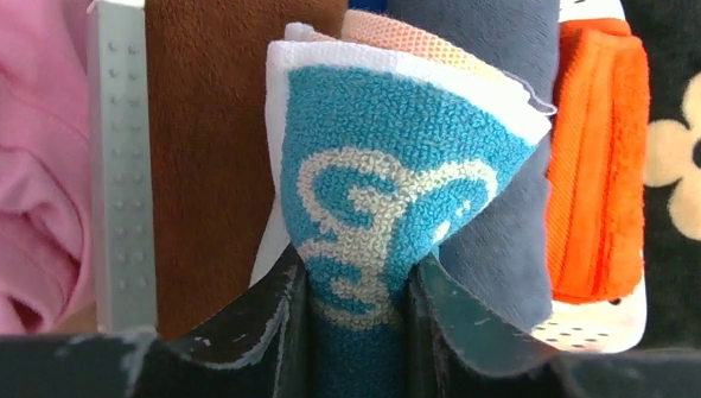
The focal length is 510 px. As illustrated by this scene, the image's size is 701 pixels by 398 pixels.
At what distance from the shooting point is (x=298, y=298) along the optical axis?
0.332 feet

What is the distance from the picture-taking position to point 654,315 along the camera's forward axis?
13.56 inches

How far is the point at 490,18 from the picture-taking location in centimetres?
17.3

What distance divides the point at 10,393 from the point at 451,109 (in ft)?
0.304

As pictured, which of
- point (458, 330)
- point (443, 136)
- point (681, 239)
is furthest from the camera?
point (681, 239)

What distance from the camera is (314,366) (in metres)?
0.115

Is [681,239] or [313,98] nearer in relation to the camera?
[313,98]

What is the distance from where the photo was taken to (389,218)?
110mm

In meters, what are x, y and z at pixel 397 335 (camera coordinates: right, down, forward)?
(0.011, 0.030, 0.115)

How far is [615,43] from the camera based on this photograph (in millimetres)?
209

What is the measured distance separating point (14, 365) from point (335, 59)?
0.088 meters

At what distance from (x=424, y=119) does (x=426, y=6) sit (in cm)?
8.0

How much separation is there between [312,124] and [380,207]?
0.023 metres

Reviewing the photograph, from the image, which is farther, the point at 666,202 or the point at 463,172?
the point at 666,202

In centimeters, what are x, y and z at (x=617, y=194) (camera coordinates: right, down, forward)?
(11.7, -0.2, 22.1)

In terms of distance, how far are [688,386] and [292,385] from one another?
6.6 cm

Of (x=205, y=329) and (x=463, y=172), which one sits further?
(x=463, y=172)

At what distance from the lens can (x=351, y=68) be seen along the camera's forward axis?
108mm

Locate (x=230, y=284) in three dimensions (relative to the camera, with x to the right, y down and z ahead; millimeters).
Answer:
(-37, 26, 160)

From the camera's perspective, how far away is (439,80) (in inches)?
4.23

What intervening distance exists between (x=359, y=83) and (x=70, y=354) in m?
0.084

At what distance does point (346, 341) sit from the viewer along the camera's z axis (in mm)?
113

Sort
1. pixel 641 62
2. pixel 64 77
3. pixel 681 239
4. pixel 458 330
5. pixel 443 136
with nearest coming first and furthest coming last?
1. pixel 458 330
2. pixel 443 136
3. pixel 64 77
4. pixel 641 62
5. pixel 681 239
